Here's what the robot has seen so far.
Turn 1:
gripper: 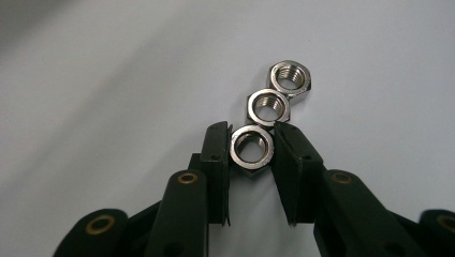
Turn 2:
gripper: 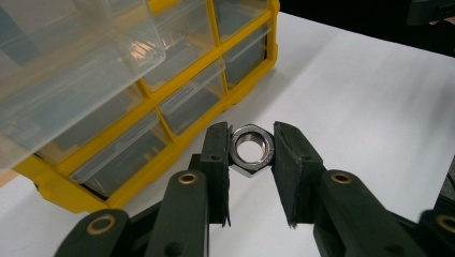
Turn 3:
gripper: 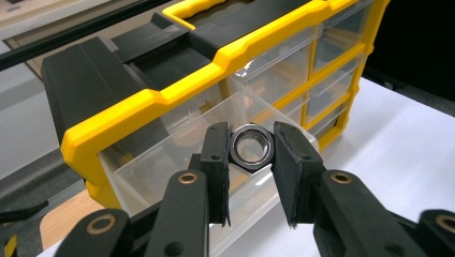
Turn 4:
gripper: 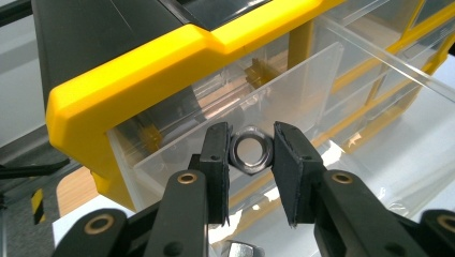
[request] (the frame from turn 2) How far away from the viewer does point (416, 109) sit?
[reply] Estimated at 36.0 cm.
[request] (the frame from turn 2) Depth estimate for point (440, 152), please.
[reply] It's about 31.4 cm away.
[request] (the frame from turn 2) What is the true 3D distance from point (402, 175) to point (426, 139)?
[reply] They're about 7.4 cm apart.
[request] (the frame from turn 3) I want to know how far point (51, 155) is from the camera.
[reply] Approximately 140.2 cm.
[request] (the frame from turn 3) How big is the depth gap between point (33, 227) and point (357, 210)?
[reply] Point (33, 227) is 120.6 cm farther back.
